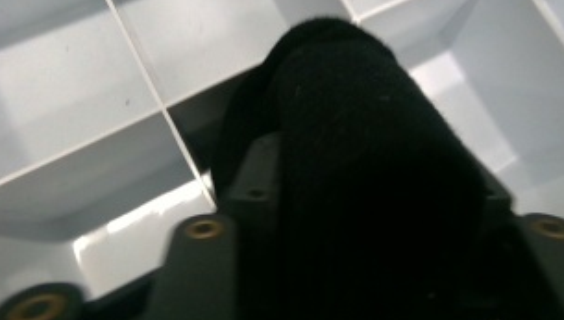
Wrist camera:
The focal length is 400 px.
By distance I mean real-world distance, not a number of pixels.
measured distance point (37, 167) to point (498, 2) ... 0.155 m
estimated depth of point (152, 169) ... 0.148 m
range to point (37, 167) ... 0.102 m
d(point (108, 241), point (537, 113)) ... 0.169 m
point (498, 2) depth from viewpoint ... 0.138 m
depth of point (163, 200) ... 0.156 m
